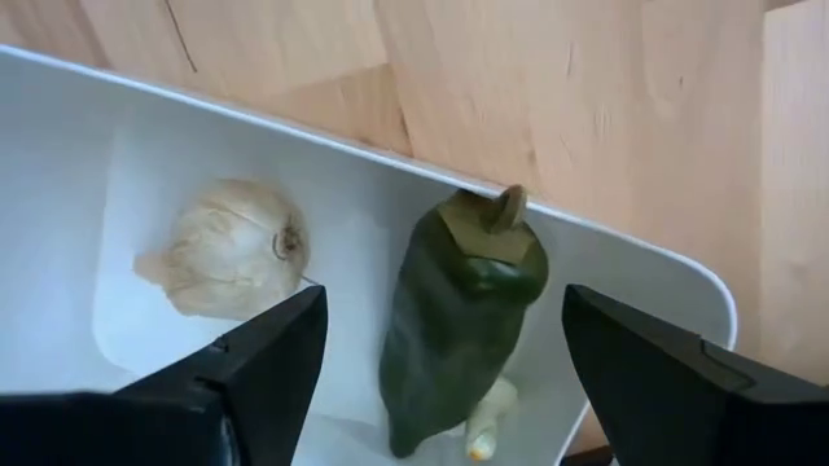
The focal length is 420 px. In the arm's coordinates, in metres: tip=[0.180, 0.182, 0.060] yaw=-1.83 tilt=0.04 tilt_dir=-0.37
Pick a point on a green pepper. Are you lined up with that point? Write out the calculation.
Green pepper: pixel (461, 311)
Going straight down, the gripper lands at: (454, 304)
Offset right in the image ≈ 0.002 m
Offset up in the image ≈ -0.003 m
Image right, in the arm's axes = (cos(yaw), sin(yaw)) = (cos(-1.83), sin(-1.83)) = (-0.256, -0.967)
Image up, in the arm's axes = (-sin(yaw), cos(yaw)) = (0.967, -0.256)
Move = offset right × image right + offset up × image up = 0.002 × (-0.256, -0.967) + (-0.003) × (0.967, -0.256) = (-0.003, -0.001) m
Goal = tip + move = (0.180, 0.182) + (-0.003, -0.001) = (0.177, 0.181) m
Distance to move = √((-0.003)² + (-0.001)²) = 0.003 m
Lined up (within 0.02 m)? 0.003 < 0.02, so yes
